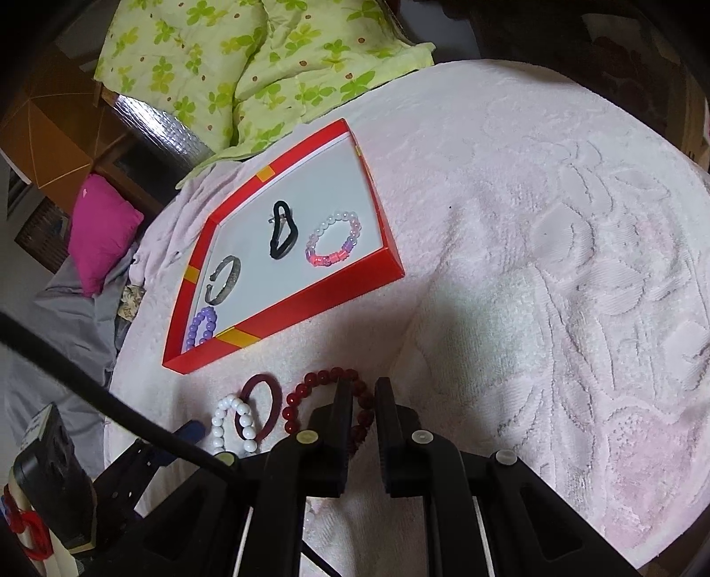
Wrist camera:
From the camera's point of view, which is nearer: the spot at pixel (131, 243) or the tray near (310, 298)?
tray near (310, 298)
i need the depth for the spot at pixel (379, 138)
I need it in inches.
11.1
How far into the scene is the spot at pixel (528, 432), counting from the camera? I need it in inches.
3.9
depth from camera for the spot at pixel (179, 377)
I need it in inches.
10.6
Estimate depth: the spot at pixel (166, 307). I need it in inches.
15.3
